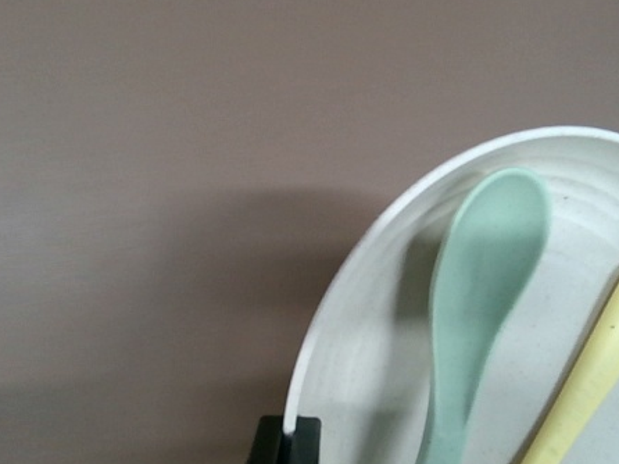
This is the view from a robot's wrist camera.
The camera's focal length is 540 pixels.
Query: Is pixel <24, 400> in front of pixel <467, 168>, as seen from the camera? Answer yes or no.
Result: no
Query: whats closer to the camera pixel <618, 64> or pixel <306, 350>
Result: pixel <306, 350>
Query: Of the two, pixel <566, 217> and pixel <124, 366>, which one is farther back?
Result: pixel <124, 366>
Query: What's the range from the camera to pixel <541, 284>?
Result: roughly 180 millimetres
Query: Can you estimate how far pixel <24, 400> is from pixel <541, 284>?
Result: roughly 237 millimetres
